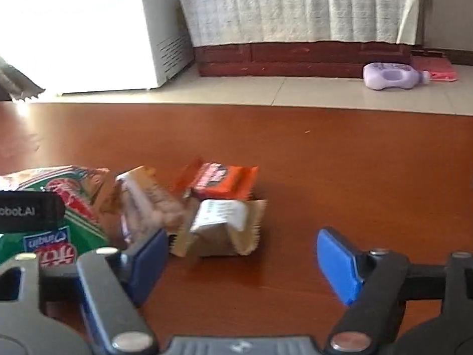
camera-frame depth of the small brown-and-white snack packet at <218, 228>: 26 centimetres.
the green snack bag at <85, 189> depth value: 27 centimetres.
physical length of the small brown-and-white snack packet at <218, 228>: 6 centimetres.
